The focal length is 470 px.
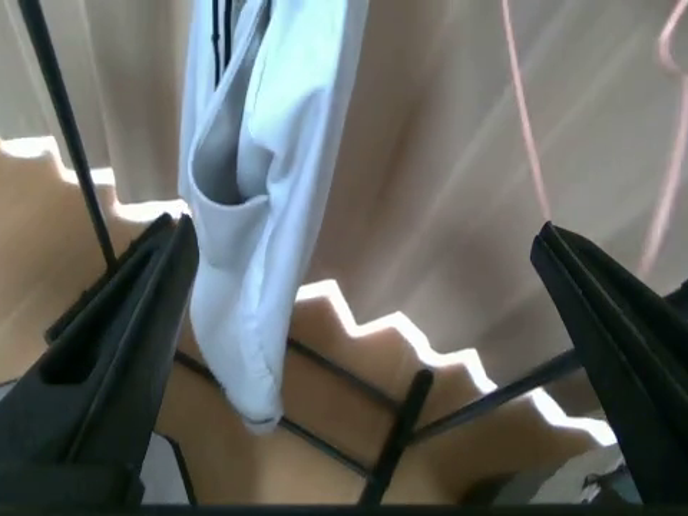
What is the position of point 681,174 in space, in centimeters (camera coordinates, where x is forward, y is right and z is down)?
(55.5, 39.9, -9.9)

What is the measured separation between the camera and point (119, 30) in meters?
0.732

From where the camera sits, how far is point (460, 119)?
61.4 cm

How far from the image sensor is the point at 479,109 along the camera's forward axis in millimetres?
591

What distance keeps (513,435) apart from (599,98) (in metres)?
0.894

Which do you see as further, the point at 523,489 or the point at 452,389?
the point at 452,389

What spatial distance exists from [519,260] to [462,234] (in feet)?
0.346

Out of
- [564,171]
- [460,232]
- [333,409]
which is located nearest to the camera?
[564,171]

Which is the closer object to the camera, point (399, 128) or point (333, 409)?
point (399, 128)

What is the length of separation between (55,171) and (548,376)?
123.5cm

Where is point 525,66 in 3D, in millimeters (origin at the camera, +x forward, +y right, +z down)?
(522, 202, -213)

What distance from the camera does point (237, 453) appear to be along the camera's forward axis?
0.995 meters

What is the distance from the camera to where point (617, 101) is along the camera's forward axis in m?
0.515

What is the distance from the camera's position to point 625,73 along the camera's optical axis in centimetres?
48.7

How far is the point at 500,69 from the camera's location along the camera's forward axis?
536 millimetres

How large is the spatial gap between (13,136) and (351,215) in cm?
89.1

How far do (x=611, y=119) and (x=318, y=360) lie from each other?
808 mm

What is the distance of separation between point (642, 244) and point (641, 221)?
0.048m

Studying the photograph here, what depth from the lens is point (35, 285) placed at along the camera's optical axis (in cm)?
107.3

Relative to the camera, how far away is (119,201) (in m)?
1.161

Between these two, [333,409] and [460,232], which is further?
[333,409]

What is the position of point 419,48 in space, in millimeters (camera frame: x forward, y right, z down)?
(550, 89, -247)

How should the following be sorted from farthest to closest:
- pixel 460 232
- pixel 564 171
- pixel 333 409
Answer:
1. pixel 333 409
2. pixel 460 232
3. pixel 564 171
